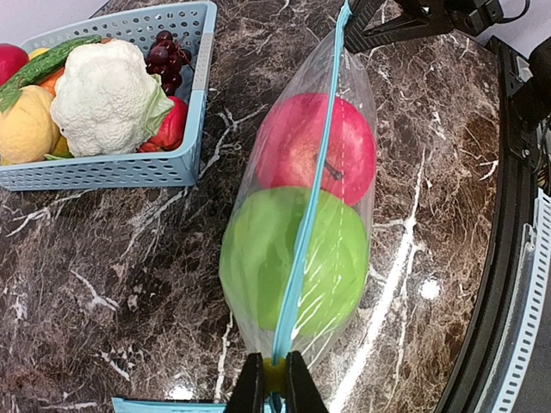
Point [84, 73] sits 17.3 cm from the camera.
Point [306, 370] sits 7.6 cm from the camera.
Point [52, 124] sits 21.8 cm from the camera.
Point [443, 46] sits 38.1 cm from the camera.
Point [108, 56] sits 18.2 cm from the camera.
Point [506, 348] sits 23.9 cm from the camera.
